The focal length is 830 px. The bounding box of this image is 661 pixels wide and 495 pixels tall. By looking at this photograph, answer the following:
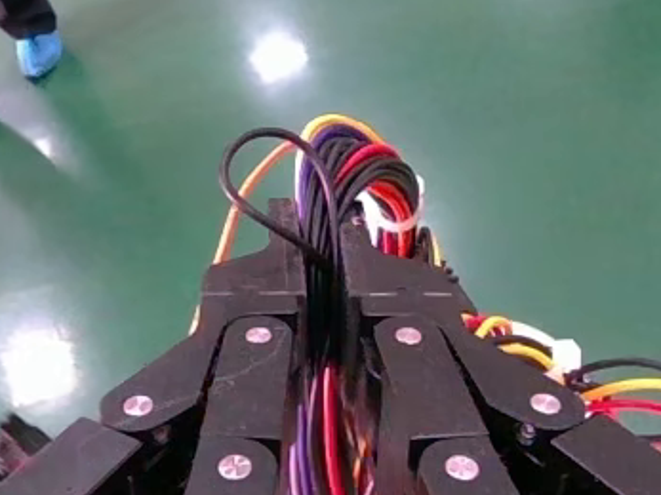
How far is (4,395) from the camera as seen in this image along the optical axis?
1460 mm

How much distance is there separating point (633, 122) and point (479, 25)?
1.611 feet

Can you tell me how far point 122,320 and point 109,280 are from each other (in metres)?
0.121

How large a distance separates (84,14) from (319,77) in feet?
3.024

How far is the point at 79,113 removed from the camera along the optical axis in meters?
2.061

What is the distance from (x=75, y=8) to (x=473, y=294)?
1687 millimetres

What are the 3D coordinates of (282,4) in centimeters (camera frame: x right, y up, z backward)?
(-13.2, 65.5, -221.7)

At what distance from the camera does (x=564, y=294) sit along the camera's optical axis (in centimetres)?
137.5

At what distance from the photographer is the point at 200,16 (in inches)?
89.39

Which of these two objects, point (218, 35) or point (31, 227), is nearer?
point (31, 227)

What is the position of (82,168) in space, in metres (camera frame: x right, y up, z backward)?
(-0.580, 0.184, -1.892)

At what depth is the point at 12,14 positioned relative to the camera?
2.047m

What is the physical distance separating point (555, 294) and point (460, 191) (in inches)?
11.79

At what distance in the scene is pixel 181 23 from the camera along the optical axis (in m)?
2.261

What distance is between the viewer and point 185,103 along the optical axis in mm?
1988

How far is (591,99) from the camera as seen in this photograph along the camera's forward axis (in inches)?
66.38

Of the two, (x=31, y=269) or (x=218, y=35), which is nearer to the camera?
(x=31, y=269)

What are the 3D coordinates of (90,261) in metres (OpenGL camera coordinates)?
(-0.491, -0.029, -1.661)

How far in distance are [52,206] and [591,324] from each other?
1.155 m

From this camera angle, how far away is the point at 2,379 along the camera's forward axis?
1489mm
